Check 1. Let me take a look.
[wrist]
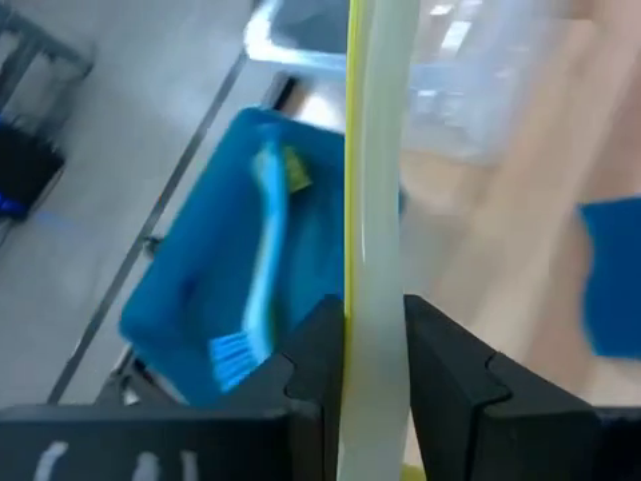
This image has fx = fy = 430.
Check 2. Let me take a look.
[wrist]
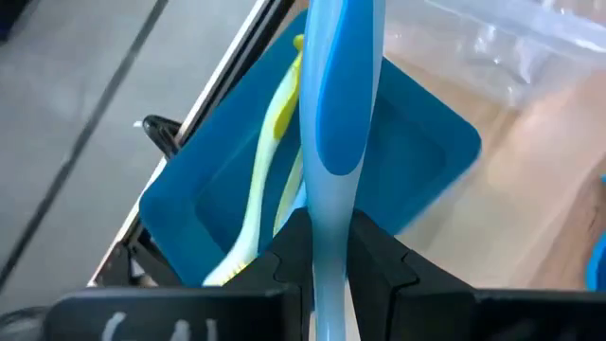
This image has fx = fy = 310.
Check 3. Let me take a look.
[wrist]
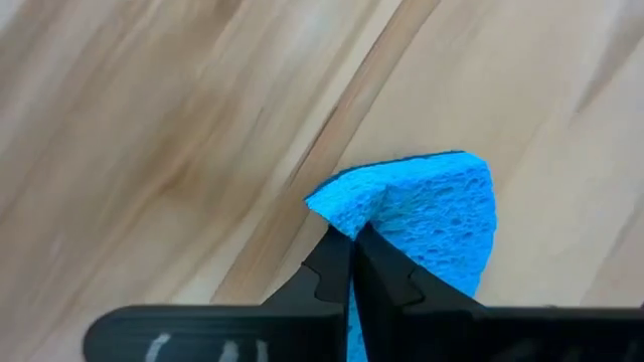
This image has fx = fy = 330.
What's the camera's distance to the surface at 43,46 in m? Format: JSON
{"answer_m": 0.09}
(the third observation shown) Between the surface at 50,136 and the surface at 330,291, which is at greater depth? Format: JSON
{"answer": "surface at 50,136"}
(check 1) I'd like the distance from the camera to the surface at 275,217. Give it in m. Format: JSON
{"answer_m": 0.43}
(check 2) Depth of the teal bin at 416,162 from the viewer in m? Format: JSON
{"answer_m": 0.29}
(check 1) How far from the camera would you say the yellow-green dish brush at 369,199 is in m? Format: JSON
{"answer_m": 0.09}
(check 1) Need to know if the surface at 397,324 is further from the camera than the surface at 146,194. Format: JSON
{"answer": false}
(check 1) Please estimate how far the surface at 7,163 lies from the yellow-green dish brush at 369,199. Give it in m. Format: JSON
{"answer_m": 2.94}
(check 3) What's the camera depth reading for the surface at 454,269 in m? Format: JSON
{"answer_m": 0.12}
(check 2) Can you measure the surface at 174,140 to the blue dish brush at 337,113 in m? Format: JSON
{"answer_m": 0.34}
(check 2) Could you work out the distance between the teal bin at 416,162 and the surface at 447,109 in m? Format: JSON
{"answer_m": 0.07}
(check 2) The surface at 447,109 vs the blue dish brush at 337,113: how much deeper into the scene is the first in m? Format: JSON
{"answer_m": 0.15}
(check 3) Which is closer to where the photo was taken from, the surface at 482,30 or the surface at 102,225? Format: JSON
{"answer": "surface at 102,225"}
